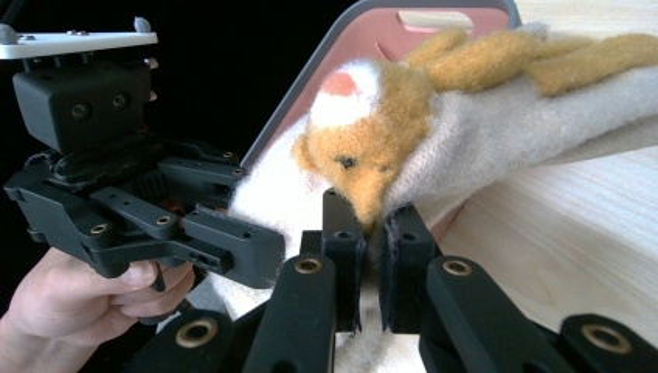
Q1. Estimate how far from the lens the spot at pixel (567, 20) is. Give it in centimetres.
A1. 28.3

Q2. What's the camera's distance to the spot at pixel (467, 230)? Give it in centimetres.
A2. 26.5

Q3. In this image, which is closer: the spot at pixel (216, 199) or the spot at pixel (509, 122)?
A3. spot at pixel (509, 122)

Q4. How far do you reckon the spot at pixel (573, 339) is from the spot at pixel (509, 122)? Give it in centimetres.
A4. 6.1

Q5. i need the depth for the spot at pixel (376, 210)
Give it in centimetres.
A5. 9.3

